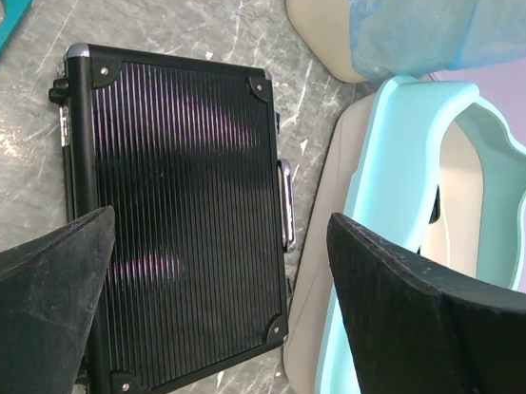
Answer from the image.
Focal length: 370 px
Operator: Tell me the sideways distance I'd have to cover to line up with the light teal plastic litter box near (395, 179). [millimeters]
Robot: 182 right
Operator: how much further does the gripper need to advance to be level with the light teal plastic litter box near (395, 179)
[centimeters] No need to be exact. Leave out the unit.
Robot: 18
